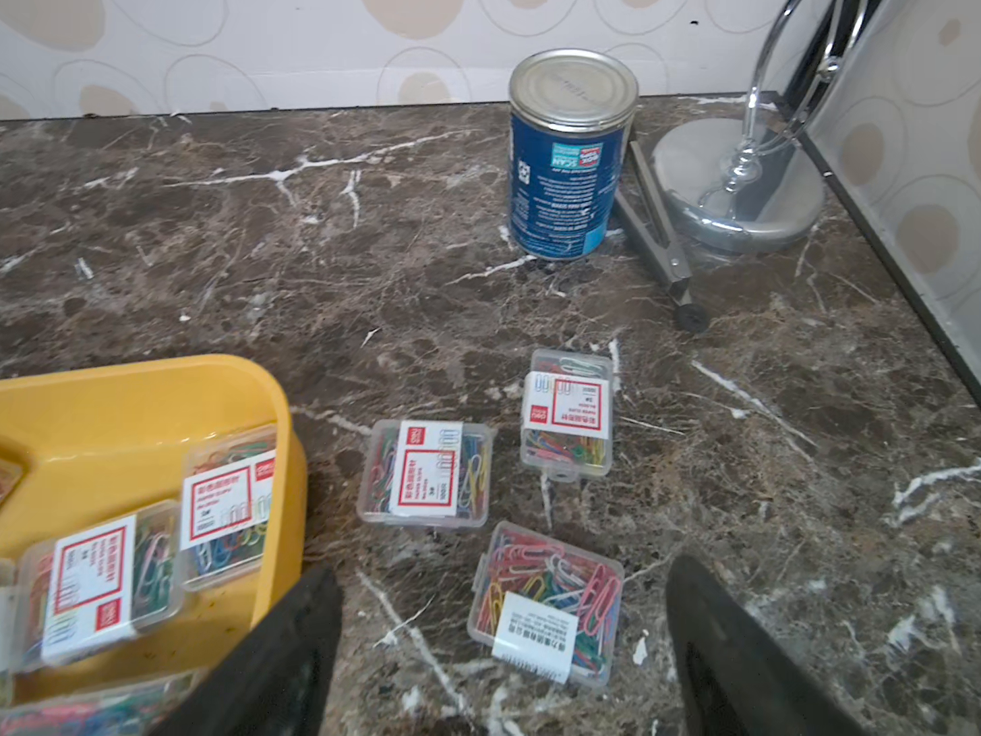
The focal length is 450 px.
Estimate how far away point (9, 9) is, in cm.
41.5
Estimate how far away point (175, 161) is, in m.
0.420
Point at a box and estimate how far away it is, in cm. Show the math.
Position in the image: (550, 597)
Edges: (474, 579), (615, 632)
Size in the image = √((615 − 474)² + (632 − 579)²) = 151 px
True size ≈ 7.0 cm
Distance = focal length × true size ÷ size in the image = 450 × 7.0 ÷ 151 = 20.9 cm
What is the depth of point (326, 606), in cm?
9.1
